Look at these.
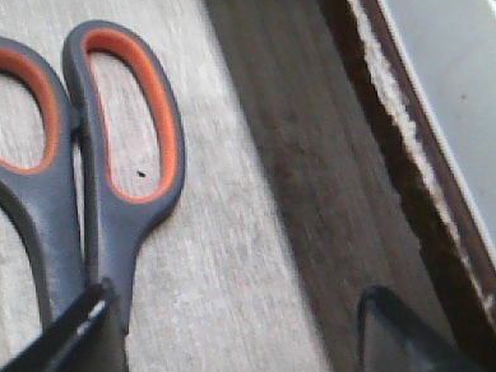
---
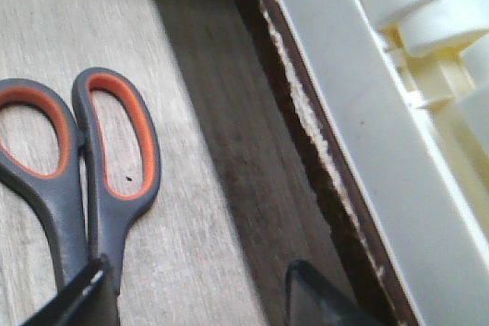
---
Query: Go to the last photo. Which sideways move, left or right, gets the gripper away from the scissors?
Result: Right.
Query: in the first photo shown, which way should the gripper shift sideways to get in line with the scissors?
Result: Left.
